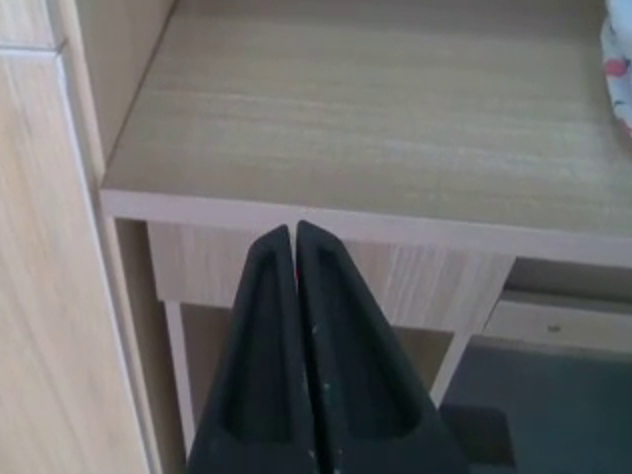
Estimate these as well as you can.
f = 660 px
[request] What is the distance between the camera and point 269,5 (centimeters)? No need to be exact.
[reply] 64 cm
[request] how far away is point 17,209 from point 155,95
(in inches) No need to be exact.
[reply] 6 in
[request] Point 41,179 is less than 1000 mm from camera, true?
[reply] yes
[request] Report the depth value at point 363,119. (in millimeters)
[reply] 536 mm
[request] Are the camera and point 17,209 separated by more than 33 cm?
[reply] yes
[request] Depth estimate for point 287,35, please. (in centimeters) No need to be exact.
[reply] 61 cm
